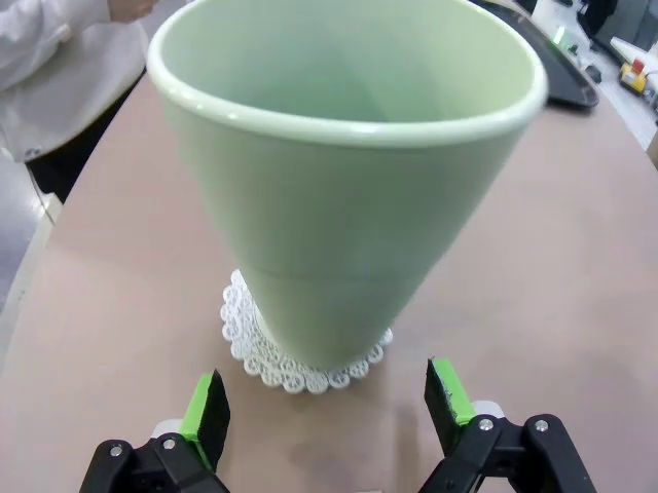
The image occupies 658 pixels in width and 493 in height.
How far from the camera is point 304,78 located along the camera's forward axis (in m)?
0.118

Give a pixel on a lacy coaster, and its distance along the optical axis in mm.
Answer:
(248,338), 196 mm

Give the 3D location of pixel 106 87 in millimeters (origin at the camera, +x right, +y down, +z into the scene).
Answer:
(-315, -233, 433)

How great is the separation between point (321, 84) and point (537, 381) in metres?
0.195

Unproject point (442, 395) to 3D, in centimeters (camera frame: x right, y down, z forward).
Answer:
(4.0, 5.0, 11.7)

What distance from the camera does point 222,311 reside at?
0.204 m

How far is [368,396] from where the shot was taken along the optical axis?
0.597ft

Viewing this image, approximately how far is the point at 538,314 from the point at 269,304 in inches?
7.02

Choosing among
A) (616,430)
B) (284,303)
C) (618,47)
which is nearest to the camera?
(284,303)

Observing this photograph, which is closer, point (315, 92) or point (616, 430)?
point (315, 92)

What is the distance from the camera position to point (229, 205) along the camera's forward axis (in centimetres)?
8.0

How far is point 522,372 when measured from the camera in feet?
0.620

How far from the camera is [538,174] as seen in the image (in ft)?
0.916

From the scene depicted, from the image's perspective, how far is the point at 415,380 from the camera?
0.614ft

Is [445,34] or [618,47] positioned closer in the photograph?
[445,34]

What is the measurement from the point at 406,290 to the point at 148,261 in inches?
6.90

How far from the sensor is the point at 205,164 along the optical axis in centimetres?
7.4

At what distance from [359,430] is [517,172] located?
23.7 cm
